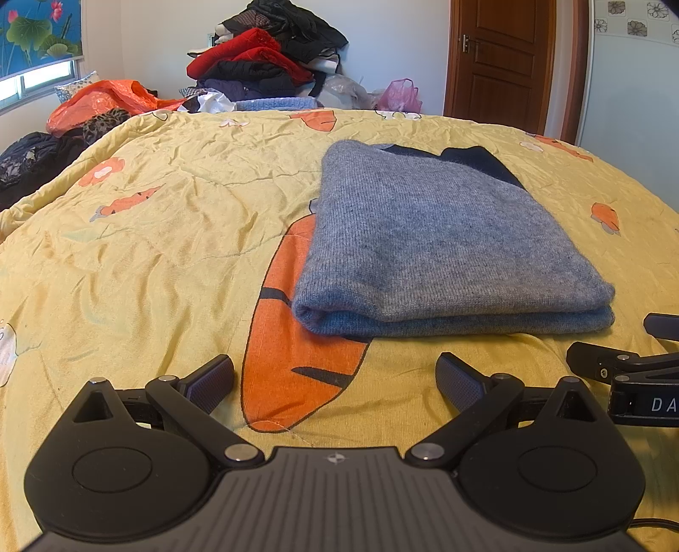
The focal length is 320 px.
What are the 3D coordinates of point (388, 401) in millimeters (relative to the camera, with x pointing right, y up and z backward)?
(23, -53, -133)

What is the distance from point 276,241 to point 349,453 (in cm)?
18.9

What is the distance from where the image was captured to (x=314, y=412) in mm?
130

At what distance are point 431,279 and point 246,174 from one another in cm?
26.5

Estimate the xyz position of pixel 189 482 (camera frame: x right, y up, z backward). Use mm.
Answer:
(-28, -38, -47)

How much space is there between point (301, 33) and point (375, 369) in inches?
80.02

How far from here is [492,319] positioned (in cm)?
15.5

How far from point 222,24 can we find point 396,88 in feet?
3.91

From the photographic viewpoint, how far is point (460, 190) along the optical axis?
206 mm

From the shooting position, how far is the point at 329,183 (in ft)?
0.72

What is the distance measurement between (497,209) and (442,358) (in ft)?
0.39

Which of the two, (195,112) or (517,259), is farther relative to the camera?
(195,112)

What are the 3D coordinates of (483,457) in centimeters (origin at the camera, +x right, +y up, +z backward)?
(3.1, -3.6, -5.4)

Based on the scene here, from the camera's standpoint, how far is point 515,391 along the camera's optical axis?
0.264 ft

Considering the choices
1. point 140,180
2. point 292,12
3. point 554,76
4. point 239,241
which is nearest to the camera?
point 239,241

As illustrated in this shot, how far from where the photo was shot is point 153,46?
1.71 m

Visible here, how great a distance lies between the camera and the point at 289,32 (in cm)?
141.0

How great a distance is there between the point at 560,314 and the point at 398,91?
202.2 centimetres

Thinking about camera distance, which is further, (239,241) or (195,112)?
(195,112)

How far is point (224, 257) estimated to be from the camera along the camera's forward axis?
0.22 meters

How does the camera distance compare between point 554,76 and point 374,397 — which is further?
point 554,76

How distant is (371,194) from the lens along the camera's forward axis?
0.19 meters

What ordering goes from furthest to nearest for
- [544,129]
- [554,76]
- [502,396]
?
1. [544,129]
2. [554,76]
3. [502,396]
